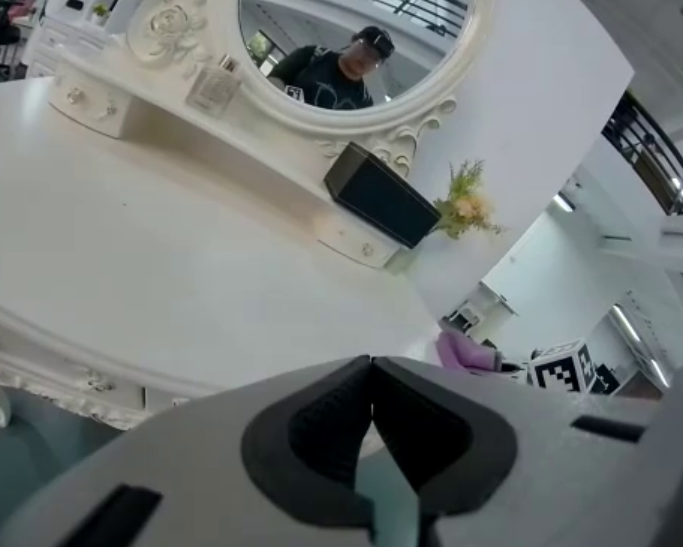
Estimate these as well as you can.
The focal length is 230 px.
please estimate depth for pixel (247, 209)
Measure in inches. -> 14.1 inches.
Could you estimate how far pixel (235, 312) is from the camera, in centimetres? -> 21.0 centimetres.
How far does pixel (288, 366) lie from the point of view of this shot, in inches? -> 8.0 inches.
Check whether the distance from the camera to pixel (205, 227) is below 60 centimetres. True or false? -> True.
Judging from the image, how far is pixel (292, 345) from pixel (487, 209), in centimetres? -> 49.1 centimetres.
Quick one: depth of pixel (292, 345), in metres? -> 0.225 metres.
